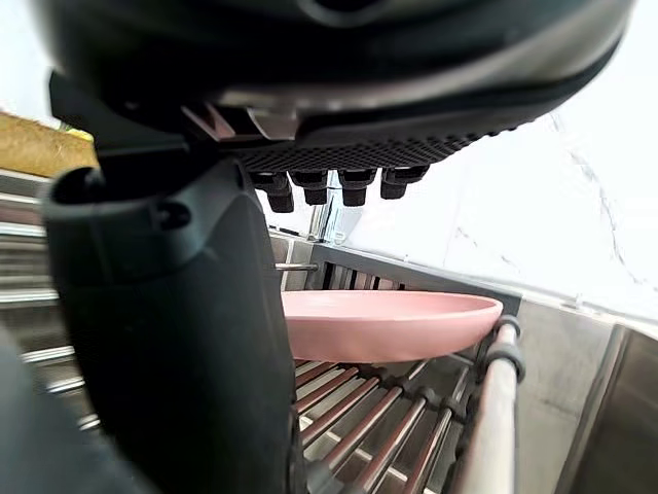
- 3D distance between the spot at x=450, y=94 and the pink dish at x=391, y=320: 8.3 centimetres
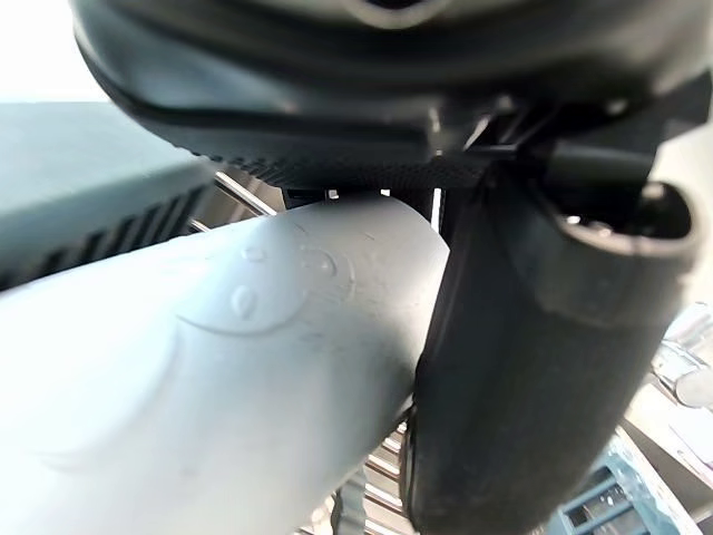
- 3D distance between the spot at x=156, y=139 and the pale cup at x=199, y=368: 4.7 centimetres
